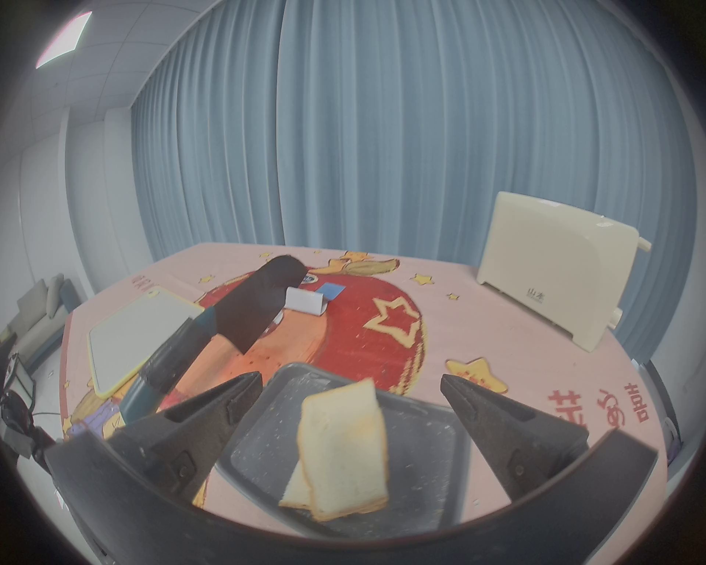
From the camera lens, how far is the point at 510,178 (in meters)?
0.609

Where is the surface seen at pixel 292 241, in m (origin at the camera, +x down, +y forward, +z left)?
(-0.238, 1.060, 0.351)

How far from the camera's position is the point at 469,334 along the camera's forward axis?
196 mm

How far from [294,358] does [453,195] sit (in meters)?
0.849

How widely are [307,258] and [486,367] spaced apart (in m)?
0.384

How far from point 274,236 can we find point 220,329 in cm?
105.2

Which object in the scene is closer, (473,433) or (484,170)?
(473,433)

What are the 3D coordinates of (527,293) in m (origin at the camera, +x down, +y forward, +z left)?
(0.015, 0.216, -0.249)

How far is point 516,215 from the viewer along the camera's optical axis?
0.693 ft

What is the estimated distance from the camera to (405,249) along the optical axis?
89.2cm

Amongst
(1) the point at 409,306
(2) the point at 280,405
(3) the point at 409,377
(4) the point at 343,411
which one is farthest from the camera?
(1) the point at 409,306

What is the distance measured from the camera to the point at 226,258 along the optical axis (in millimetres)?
451

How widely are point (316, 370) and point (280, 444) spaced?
6.5 centimetres

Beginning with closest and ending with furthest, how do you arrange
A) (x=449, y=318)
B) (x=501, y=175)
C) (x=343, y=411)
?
(x=343, y=411)
(x=449, y=318)
(x=501, y=175)

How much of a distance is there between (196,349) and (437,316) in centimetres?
25.5

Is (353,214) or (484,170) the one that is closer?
(484,170)

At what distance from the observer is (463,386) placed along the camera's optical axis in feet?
0.255

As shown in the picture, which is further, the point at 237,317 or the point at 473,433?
the point at 237,317

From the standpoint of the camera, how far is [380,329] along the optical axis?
0.702ft

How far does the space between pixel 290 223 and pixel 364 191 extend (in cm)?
45.1

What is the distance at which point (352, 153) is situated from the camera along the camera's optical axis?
766 mm

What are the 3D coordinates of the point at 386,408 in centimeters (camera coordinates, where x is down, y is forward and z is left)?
(9.6, 12.8, -2.5)

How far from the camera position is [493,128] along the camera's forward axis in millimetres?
518
